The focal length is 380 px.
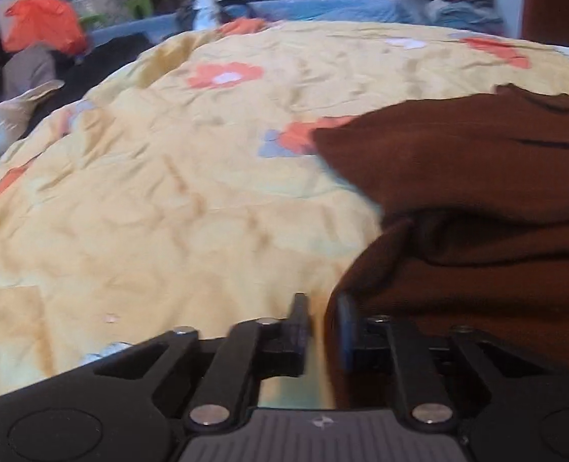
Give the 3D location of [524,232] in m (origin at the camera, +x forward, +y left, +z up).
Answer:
(0.170, -0.123, -0.001)

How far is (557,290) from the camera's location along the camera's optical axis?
0.447ft

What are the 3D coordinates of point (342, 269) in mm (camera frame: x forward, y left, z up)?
(183, -28, -18)

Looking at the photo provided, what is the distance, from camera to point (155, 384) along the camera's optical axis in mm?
71

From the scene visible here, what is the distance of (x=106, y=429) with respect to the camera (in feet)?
0.183

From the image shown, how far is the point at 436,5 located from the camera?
1.530 metres

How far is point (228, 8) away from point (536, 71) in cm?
84.9

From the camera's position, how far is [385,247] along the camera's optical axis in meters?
0.167

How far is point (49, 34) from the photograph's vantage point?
1042mm

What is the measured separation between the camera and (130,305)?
0.592 feet

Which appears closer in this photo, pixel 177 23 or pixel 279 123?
pixel 279 123

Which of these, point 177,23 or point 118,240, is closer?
point 118,240

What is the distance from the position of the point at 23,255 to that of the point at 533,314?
299 mm

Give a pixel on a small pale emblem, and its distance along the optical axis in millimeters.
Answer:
(321, 421), 61 millimeters

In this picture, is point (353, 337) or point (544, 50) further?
point (544, 50)

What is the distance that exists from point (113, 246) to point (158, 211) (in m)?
0.037

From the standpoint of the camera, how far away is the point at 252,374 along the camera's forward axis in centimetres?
8.0

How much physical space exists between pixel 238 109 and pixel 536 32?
240.4cm
